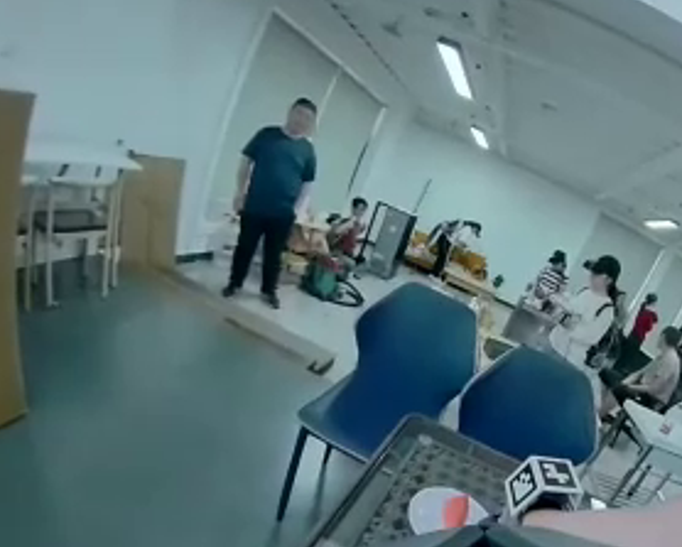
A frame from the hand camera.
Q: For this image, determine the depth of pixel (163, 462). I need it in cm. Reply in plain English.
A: The camera is separated from pixel (163, 462) by 130.3cm.
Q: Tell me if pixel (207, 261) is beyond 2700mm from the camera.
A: yep
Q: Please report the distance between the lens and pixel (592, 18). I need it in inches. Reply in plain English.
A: Looking through the camera, pixel (592, 18) is about 71.2in away.
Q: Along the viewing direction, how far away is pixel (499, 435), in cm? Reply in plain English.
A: Along the camera's viewing axis, pixel (499, 435) is 97.5cm out.
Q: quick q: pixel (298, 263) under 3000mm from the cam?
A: nope
